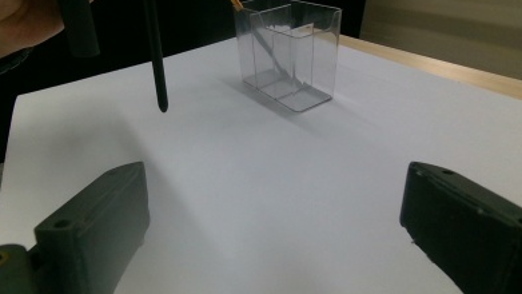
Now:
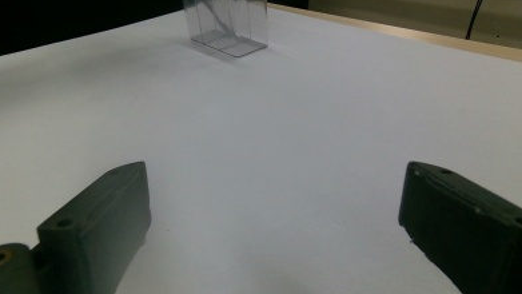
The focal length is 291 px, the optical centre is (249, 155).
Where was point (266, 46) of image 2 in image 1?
[331, 97]
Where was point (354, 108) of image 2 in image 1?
hidden
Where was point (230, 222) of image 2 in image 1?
out of view
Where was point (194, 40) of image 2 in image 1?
[246, 83]
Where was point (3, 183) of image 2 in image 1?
hidden
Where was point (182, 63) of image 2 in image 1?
[232, 114]
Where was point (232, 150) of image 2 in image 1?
[298, 270]
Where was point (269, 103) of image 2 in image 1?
[341, 191]
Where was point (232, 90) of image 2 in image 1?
[293, 162]
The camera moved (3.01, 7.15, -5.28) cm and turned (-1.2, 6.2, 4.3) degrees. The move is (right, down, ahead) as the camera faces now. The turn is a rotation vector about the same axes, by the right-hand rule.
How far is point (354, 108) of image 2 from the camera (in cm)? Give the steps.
Match in image 1: hidden, so can't triangulate
Depth by eye ≈ 27.2 cm
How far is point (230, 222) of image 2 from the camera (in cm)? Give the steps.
Match in image 1: out of view, so can't triangulate
Depth by eye ≈ 18.5 cm
